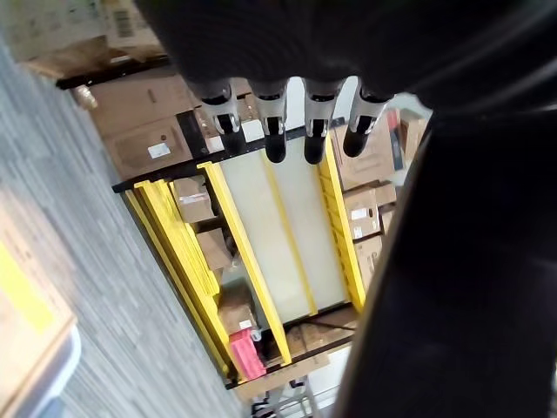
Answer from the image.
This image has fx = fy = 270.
(1) How far is point (x=506, y=241) from where the picture was taken? Give it in centimeters.
Solution: 7.3
(2) How far into the scene is point (x=531, y=381), counting from the camera? Give it in centimeters.
Solution: 8.6
(3) what's the real distance point (x=389, y=293) to point (x=506, y=241)
Give it in centimeters.
Solution: 4.2
(4) Give me the range from the camera to point (x=137, y=247). Give it in centimeters.
Solution: 146.1
(5) What's the z-distance of point (x=530, y=110) from the camera? Give it in centimeters.
Solution: 6.1
(6) What distance separates point (x=184, y=108) from the camera? Give it in centimeters.
Solution: 143.9
(7) More than 8.2 cm between the camera and point (x=389, y=293)? Reply YES or NO.
Solution: YES
(8) Camera-to-point (x=140, y=300) range? Give it in centimeters.
Solution: 132.7
